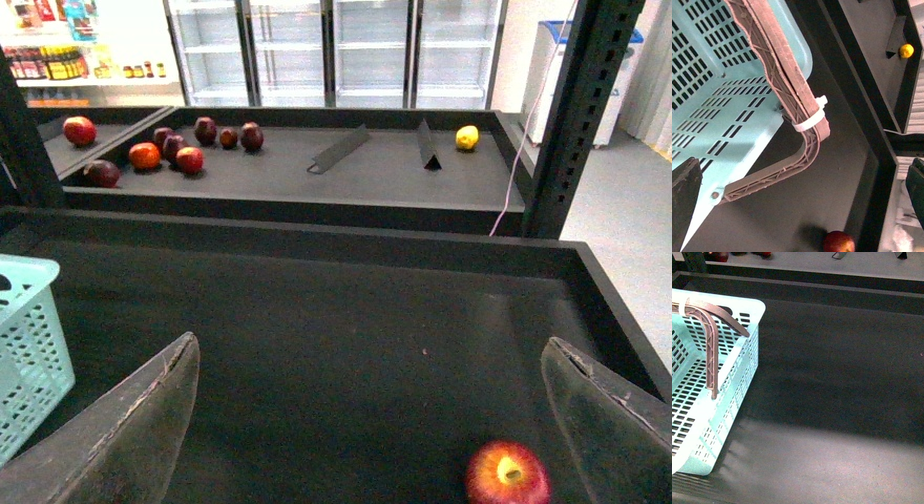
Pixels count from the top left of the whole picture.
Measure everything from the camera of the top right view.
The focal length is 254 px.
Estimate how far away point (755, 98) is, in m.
0.384
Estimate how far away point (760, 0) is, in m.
0.163
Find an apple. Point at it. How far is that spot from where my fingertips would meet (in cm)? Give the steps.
Where the fingertips would meet: at (801, 165), depth ≈ 10.2 cm
Apple: at (838, 245), depth ≈ 67.1 cm
Forward = object depth - fingertip depth = 67.1 - 10.2 = 56.9 cm
Right of the fingertips ≈ 15.1 cm
Down from the fingertips ≈ 33.4 cm
Straight-line distance = sqrt(forward^2 + right^2 + down^2) = sqrt(56.9^2 + 15.1^2 + 33.4^2) = 67.7 cm
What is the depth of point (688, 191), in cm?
8.9
